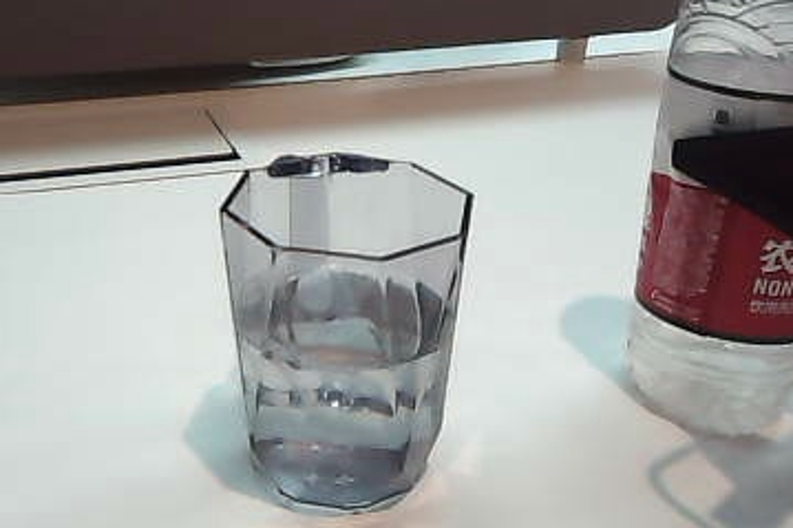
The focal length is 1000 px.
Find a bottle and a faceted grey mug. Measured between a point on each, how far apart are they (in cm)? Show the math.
Bottle: pixel (758, 14), depth ~ 31.7 cm
Faceted grey mug: pixel (343, 345), depth ~ 30.4 cm
Difference across the image ~ 16.7 cm
Depth difference = 31.7 - 30.4 = 1.3 cm
Straight-line distance = sqrt(difference across the image**2 + depth difference**2) = sqrt(16.7**2 + 1.3**2) = 16.8 cm
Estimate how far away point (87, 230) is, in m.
0.529
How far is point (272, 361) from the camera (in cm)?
31.5
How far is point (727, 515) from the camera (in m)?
0.344
